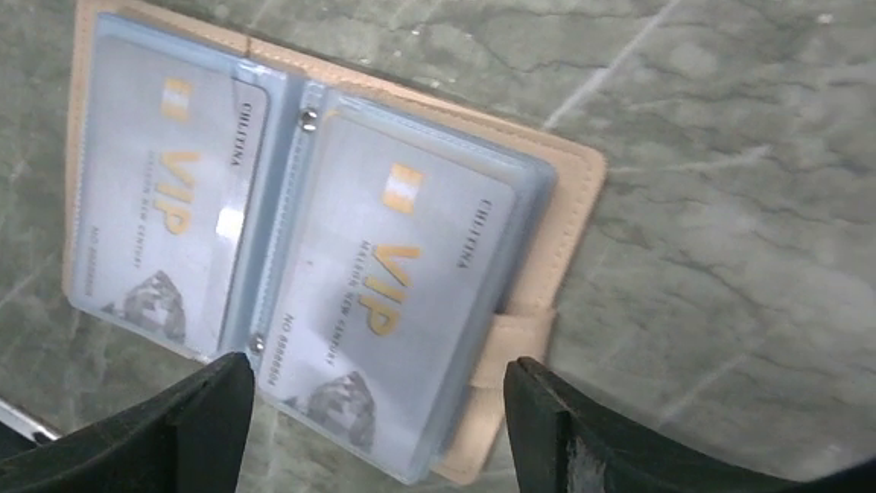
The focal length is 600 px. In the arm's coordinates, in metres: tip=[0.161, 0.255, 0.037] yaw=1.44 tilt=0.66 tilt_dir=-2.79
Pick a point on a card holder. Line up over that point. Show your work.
Card holder: at (309, 253)
Where the gripper would land: (414, 333)
Error right in the image ≈ -0.031 m
Error up in the image ≈ 0.020 m
Image right, in the arm's axes = (cos(yaw), sin(yaw)) = (cos(1.44), sin(1.44)) = (0.130, 0.991)
Image up, in the arm's axes = (-sin(yaw), cos(yaw)) = (-0.991, 0.130)
Move = error right * image right + error up * image up = -0.031 * (0.130, 0.991) + 0.020 * (-0.991, 0.130) = (-0.024, -0.028) m
Goal = tip + move = (0.161, 0.255) + (-0.024, -0.028) = (0.137, 0.227) m
Distance to move = sqrt((-0.024)^2 + (-0.028)^2) = 0.037 m
Lined up before moving (within 0.02 m)? 0.037 >= 0.02, so no
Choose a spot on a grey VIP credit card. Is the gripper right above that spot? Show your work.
Grey VIP credit card: at (174, 130)
Where the gripper would land: (414, 333)
Error right in the image ≈ -0.076 m
Error up in the image ≈ 0.054 m
Image right, in the arm's axes = (cos(yaw), sin(yaw)) = (cos(1.44), sin(1.44)) = (0.130, 0.991)
Image up, in the arm's axes = (-sin(yaw), cos(yaw)) = (-0.991, 0.130)
Move = error right * image right + error up * image up = -0.076 * (0.130, 0.991) + 0.054 * (-0.991, 0.130) = (-0.063, -0.068) m
Goal = tip + move = (0.161, 0.255) + (-0.063, -0.068) = (0.098, 0.187) m
Distance to move = sqrt((-0.063)^2 + (-0.068)^2) = 0.093 m
Lined up (within 0.02 m)? 0.093 >= 0.02, so no
